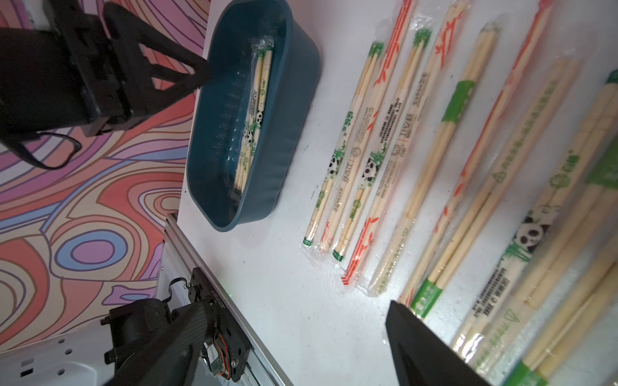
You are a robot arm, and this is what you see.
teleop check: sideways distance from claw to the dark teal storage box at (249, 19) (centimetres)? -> 6.5 left
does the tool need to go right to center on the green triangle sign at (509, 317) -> yes
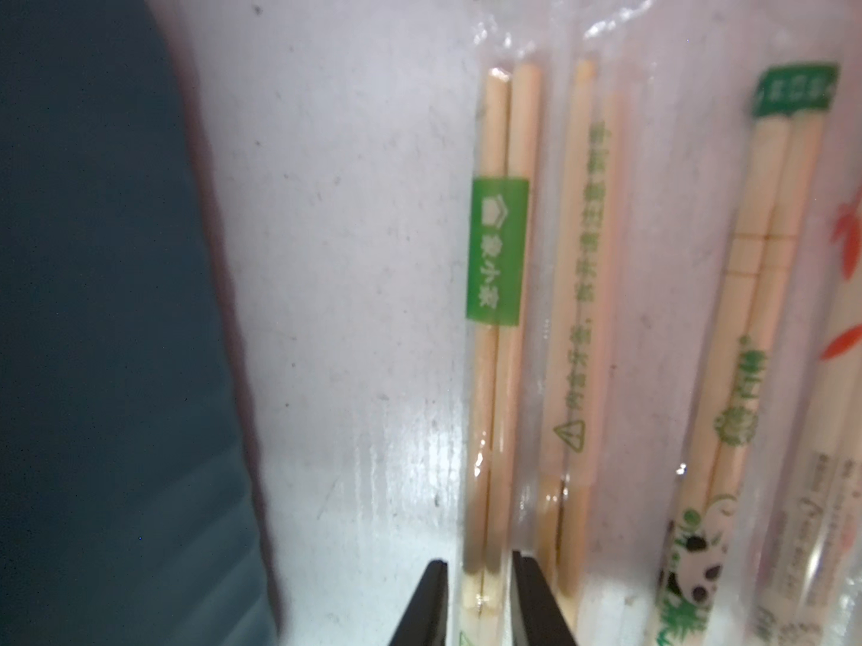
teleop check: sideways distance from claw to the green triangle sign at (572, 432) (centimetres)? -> 1.8 right
